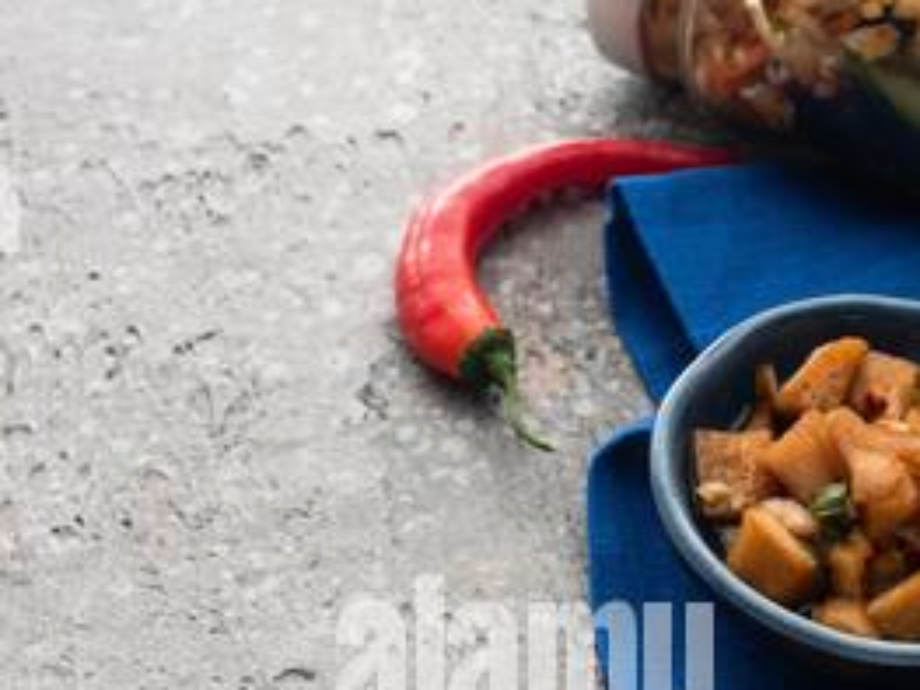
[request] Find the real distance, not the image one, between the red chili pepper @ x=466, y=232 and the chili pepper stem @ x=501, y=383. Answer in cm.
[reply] 4.0 cm or so.
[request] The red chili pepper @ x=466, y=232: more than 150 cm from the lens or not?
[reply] No
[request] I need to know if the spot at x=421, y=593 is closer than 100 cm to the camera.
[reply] Yes
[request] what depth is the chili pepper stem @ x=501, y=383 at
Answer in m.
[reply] Around 0.704 m.
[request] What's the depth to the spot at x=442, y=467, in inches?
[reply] 27.7 in or so.
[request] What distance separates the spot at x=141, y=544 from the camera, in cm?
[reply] 69.1 cm or so.
